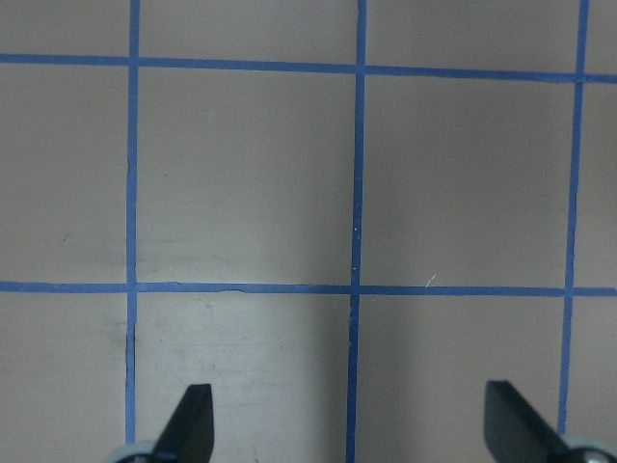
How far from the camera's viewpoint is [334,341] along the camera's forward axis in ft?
1.61

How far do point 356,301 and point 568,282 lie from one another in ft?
0.79

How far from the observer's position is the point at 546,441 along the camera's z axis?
11.0 centimetres

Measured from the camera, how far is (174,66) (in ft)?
1.55

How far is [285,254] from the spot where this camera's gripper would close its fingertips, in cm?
33.0

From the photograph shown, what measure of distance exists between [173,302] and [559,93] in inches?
19.01

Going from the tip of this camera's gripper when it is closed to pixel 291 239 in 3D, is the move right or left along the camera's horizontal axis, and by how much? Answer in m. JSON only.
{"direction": "left", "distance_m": 0.035}

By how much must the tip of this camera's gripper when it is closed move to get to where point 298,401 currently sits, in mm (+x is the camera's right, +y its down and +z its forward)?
(-28, 131, 332)

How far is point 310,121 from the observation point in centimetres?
48.2

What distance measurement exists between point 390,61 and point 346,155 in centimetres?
11.3

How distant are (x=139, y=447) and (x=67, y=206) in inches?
10.70

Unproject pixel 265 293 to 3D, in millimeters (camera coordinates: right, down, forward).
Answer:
(-51, 69, 487)

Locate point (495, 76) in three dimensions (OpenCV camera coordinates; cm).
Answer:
(20.0, -16.9, 48.8)

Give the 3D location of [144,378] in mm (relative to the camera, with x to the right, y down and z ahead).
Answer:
(-183, 161, 485)

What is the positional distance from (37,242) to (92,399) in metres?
0.18

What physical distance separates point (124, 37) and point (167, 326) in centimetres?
31.2

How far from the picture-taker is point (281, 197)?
0.48m

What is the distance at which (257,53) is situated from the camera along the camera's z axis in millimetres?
477

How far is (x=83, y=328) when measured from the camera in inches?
18.89

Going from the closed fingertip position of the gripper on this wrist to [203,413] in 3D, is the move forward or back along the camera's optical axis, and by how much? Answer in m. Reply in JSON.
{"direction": "back", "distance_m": 0.027}

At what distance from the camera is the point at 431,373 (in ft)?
1.63

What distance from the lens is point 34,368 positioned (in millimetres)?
479
